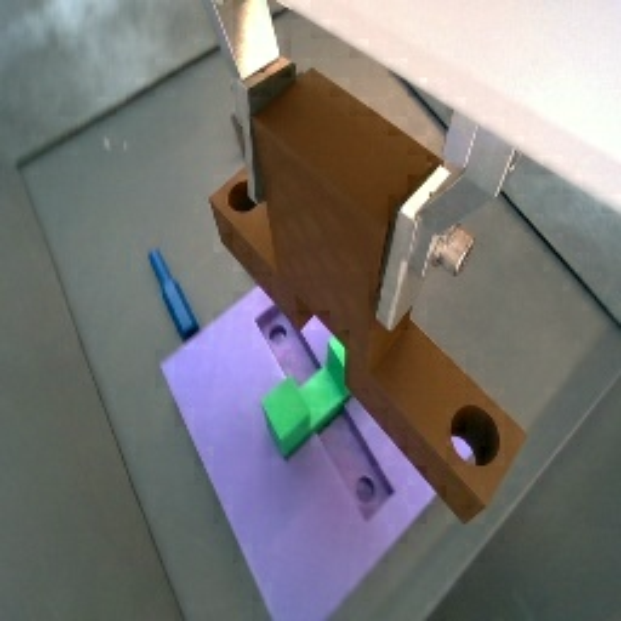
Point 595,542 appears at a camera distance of 0.294 m.
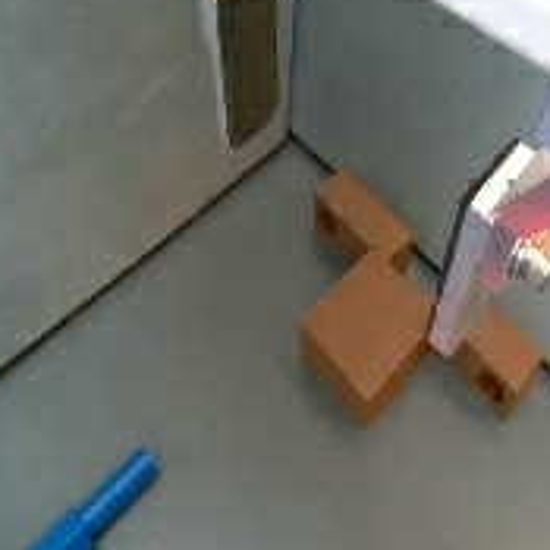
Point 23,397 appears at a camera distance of 0.334 m.
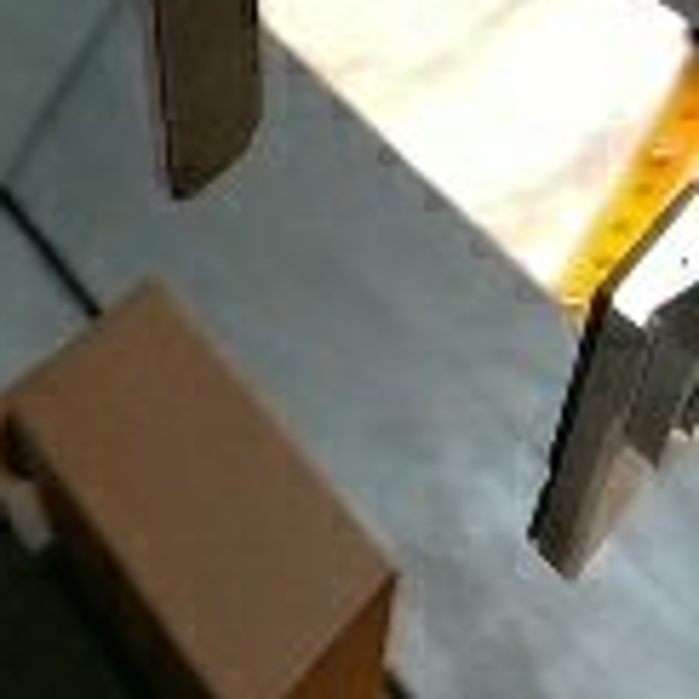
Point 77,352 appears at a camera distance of 0.147 m.
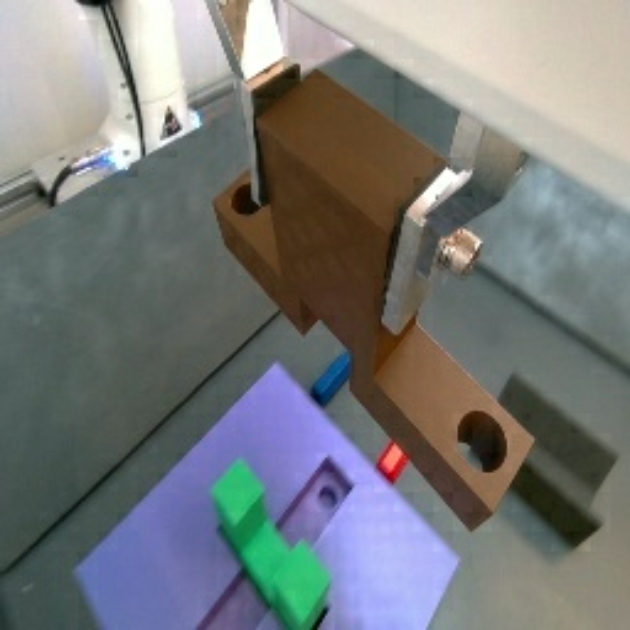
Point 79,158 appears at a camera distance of 0.612 m.
